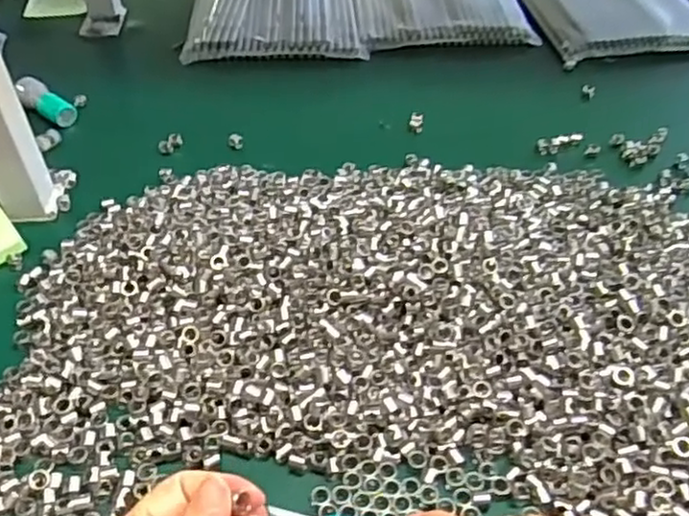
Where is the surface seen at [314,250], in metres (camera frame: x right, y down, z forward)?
(-0.020, -0.005, 0.447)

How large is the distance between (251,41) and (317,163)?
0.648 ft

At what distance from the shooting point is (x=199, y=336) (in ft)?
1.382

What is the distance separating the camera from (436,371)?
39.4 cm

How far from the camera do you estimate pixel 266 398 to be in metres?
0.385

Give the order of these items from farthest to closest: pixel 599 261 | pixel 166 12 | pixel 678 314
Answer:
1. pixel 166 12
2. pixel 599 261
3. pixel 678 314

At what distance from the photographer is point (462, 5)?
29.06 inches

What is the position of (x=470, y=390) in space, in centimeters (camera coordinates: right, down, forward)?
(7.1, 7.5, 38.4)

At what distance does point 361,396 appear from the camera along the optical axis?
38.3 centimetres

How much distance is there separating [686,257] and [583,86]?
10.16 inches

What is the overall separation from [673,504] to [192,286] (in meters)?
0.302

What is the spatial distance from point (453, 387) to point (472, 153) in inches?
10.24

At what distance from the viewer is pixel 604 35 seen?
69.1 centimetres

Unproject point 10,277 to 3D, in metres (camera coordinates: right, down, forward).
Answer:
(-0.231, 0.014, 0.479)

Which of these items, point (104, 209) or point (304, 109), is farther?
point (304, 109)

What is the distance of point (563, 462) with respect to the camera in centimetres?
35.5

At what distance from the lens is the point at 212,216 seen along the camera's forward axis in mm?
492

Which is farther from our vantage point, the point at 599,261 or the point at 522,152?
the point at 522,152

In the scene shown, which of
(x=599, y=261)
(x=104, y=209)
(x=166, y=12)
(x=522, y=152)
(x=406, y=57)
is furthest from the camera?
(x=166, y=12)

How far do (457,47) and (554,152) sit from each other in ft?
0.645

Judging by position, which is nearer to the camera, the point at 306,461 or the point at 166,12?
the point at 306,461

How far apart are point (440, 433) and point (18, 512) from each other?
220mm

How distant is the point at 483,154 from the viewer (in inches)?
22.98
